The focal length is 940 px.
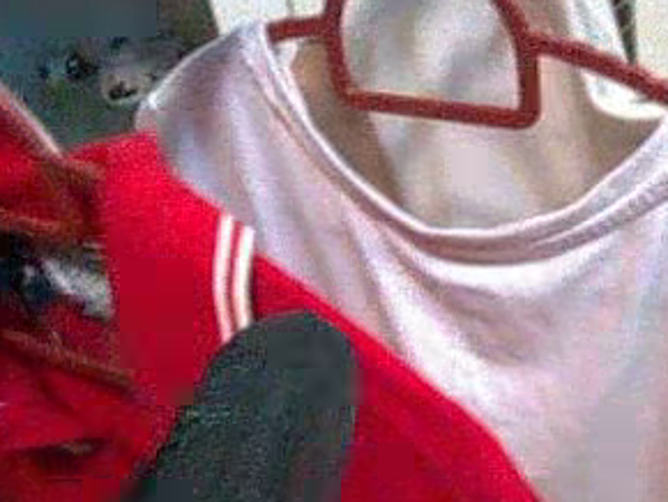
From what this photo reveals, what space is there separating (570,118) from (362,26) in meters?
0.087

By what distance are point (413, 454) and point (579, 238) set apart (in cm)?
9.1

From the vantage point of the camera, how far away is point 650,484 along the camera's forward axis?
12.73 inches

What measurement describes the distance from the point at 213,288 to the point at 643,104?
14.3 cm

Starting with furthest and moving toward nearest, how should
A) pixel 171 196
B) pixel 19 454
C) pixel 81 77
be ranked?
pixel 81 77 > pixel 19 454 > pixel 171 196

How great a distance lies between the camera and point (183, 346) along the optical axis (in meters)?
0.266

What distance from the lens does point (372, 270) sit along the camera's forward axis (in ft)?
1.157

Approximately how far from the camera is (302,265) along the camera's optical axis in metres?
0.371

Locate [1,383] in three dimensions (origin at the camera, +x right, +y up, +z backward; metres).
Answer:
(-0.118, -0.048, -0.354)

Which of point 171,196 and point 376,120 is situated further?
point 376,120

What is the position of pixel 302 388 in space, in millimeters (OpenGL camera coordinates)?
(-3, -12, -84)

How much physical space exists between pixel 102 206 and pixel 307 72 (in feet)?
0.377

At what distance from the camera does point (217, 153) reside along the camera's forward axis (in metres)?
0.378

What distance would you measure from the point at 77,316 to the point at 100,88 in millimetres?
676

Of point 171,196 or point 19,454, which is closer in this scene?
point 171,196

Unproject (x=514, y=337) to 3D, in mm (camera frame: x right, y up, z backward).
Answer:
(65, -31, -331)

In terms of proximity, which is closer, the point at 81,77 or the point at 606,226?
the point at 606,226

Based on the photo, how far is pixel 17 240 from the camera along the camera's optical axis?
33.2 cm

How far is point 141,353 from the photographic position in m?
0.275

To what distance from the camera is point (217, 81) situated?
369mm

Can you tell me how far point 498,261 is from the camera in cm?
32.1

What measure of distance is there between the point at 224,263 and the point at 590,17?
0.515ft

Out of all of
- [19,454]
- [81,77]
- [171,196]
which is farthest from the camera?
[81,77]
